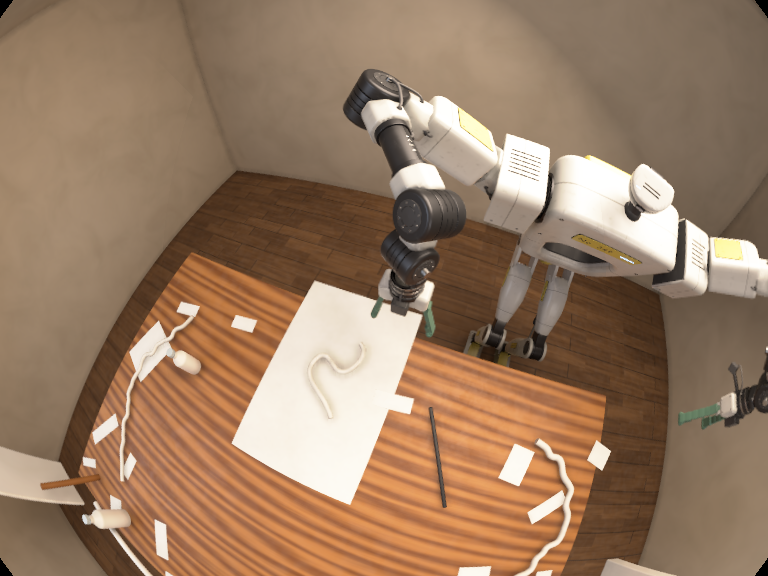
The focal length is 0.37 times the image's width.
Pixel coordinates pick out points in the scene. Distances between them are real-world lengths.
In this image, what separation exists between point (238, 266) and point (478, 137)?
80.43 inches

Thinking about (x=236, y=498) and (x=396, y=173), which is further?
(x=236, y=498)

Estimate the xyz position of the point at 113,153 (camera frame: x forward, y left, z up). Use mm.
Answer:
(1307, 2126, 1057)

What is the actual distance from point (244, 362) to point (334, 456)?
440 mm

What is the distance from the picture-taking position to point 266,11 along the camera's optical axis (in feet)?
3.851

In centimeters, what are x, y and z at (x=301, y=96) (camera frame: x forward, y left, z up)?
(177.9, 63.9, 148.2)

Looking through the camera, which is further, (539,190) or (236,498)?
(236,498)

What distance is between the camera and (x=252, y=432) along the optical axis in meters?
0.748

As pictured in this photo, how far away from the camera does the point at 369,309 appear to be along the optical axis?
978mm

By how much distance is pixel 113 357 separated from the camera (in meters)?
1.582

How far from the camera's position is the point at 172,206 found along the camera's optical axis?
2.116 meters

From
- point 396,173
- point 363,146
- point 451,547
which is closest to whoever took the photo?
point 396,173

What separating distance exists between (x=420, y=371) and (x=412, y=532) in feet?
1.680

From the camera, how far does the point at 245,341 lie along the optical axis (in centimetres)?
91.7

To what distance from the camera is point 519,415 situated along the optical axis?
2.518ft

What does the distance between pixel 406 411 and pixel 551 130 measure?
1750 millimetres

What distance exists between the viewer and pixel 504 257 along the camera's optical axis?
6.678ft

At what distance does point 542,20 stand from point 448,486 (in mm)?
2075

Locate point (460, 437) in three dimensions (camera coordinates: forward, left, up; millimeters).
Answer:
(746, -229, -448)

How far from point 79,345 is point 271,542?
2434mm

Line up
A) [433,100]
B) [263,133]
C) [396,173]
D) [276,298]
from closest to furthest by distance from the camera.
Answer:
[396,173] → [433,100] → [276,298] → [263,133]

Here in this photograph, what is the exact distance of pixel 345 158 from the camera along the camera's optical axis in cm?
219.1

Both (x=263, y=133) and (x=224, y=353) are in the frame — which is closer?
(x=224, y=353)
